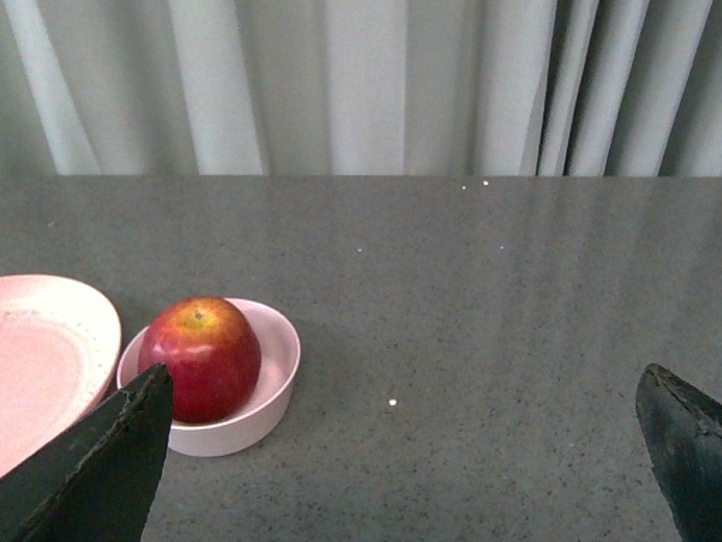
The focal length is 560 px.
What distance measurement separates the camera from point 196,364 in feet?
1.129

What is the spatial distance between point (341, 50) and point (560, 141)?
11.13 inches

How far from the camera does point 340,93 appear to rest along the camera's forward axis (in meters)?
0.669

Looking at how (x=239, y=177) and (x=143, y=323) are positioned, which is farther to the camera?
(x=239, y=177)

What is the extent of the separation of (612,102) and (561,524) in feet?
1.599

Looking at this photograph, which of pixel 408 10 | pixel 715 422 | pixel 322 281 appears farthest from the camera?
pixel 408 10

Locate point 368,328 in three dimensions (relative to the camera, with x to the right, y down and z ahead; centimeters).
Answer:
(0.7, 4.8, 47.7)

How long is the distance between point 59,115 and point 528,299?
23.29 inches

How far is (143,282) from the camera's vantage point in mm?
530

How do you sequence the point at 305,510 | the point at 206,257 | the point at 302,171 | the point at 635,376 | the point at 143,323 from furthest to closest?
the point at 302,171, the point at 206,257, the point at 143,323, the point at 635,376, the point at 305,510

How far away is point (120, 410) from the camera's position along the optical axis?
3.32 inches

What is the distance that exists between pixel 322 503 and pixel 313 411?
7.2cm

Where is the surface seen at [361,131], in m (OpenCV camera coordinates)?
(0.001, -0.173, 0.694)

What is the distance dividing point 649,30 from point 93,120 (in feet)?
2.144

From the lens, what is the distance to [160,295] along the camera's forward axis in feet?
1.691

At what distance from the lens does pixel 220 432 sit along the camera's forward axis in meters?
0.348

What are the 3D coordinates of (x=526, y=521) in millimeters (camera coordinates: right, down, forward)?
(98, 148, 335)

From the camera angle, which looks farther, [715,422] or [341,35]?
[341,35]

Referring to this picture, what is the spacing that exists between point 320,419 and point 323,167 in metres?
0.423

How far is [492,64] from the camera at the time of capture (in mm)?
629

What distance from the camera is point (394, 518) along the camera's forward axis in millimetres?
337

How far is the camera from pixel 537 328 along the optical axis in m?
0.478

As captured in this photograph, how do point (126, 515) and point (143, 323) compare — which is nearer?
point (126, 515)
